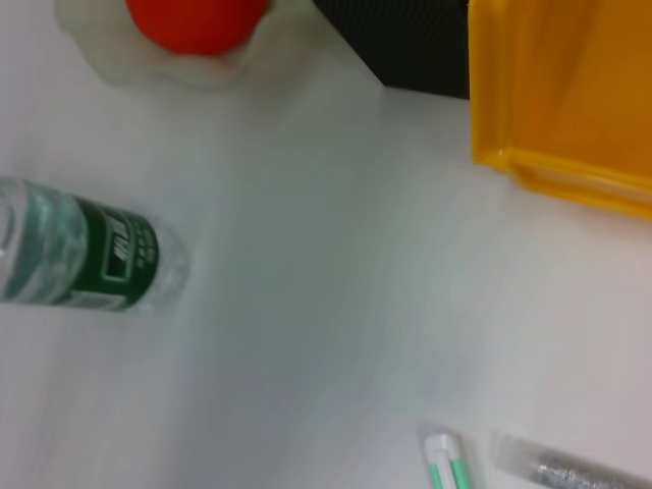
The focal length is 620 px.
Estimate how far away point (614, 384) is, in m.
0.27
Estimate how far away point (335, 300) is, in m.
0.33
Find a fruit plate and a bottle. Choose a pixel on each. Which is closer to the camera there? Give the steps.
Fruit plate: at (103, 30), depth: about 37.7 cm
Bottle: at (73, 252), depth: about 29.6 cm
Compare the depths: 29.6 < 37.7
Answer: bottle
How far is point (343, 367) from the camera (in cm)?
32.0
